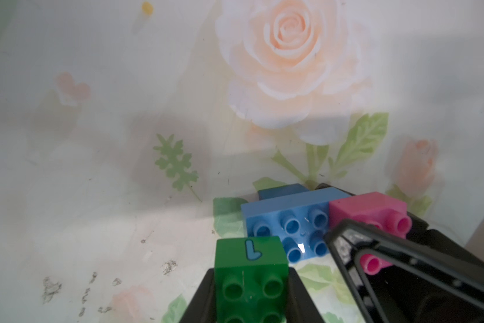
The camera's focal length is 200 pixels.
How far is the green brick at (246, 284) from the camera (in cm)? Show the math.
True size ≈ 2.8 cm
Endpoints: (215, 286), (286, 282)
Size in the image = sqrt((286 - 215)^2 + (286 - 282)^2) = 71 px
Distance from the camera = focal length * true size / size in the image = 200 * 2.8 / 71 = 7.9 cm
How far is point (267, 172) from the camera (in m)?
0.148
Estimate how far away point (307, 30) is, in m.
0.140
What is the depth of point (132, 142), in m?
0.125
